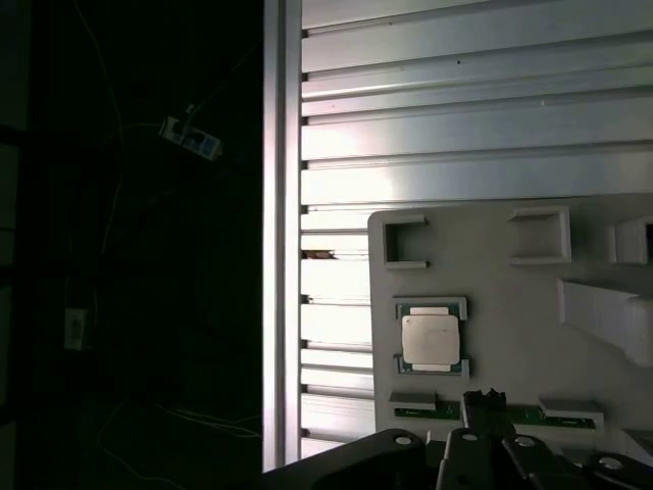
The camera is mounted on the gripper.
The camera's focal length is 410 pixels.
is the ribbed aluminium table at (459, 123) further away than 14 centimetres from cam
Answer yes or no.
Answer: Yes.
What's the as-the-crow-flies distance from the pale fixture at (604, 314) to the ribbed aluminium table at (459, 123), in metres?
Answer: 0.177 metres.
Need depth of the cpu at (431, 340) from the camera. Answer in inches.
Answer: 12.0 inches.
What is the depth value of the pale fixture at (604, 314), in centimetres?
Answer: 21.5 centimetres.
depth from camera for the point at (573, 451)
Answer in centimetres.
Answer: 27.9 centimetres.
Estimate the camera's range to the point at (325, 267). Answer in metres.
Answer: 0.351 metres.
